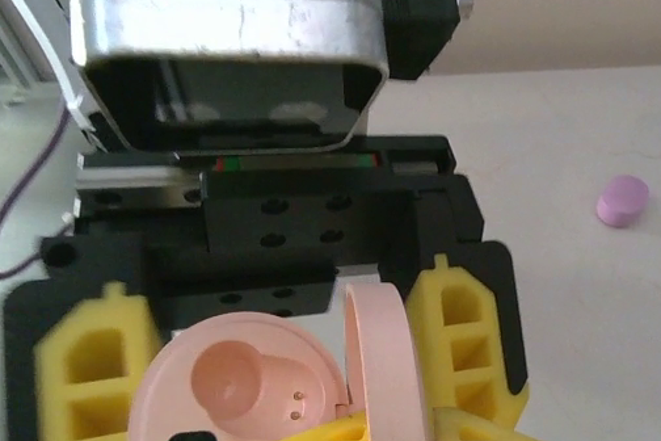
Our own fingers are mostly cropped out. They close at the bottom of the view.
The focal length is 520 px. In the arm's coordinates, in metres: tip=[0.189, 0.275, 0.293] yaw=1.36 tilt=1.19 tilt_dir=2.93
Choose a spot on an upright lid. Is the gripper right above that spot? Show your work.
Upright lid: at (380, 379)
Where the gripper would land: (411, 432)
Error right in the image ≈ -0.005 m
Error up in the image ≈ -0.001 m
Image right, in the arm's axes = (cos(yaw), sin(yaw)) = (cos(1.36), sin(1.36)) = (0.209, 0.978)
Image up, in the arm's axes = (-sin(yaw), cos(yaw)) = (-0.978, 0.209)
Move = error right × image right + error up × image up = -0.005 × (0.209, 0.978) + (-0.001) × (-0.978, 0.209) = (0.000, -0.005) m
New position = tip + move = (0.189, 0.275) + (0.000, -0.005) = (0.189, 0.270) m
Distance to move = √(0.000² + (-0.005)²) = 0.005 m
Lined up (within 0.02 m)? 0.005 < 0.02, so yes
